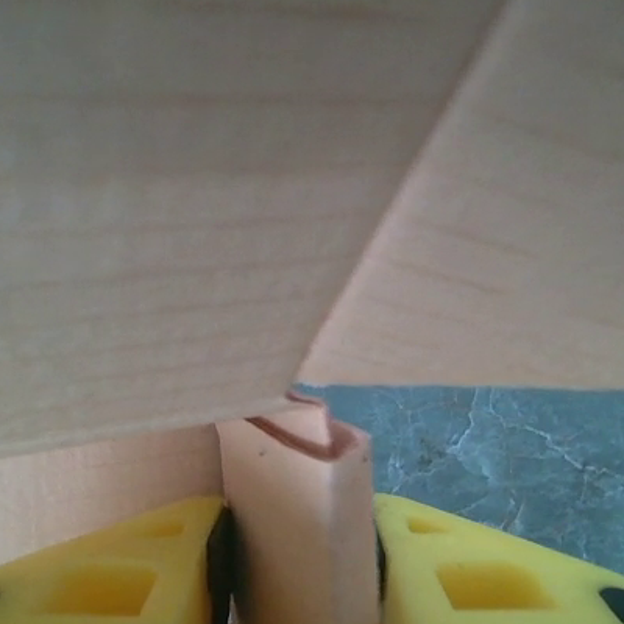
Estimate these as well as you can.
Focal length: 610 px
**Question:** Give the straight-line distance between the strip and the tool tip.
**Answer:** 0.021 m

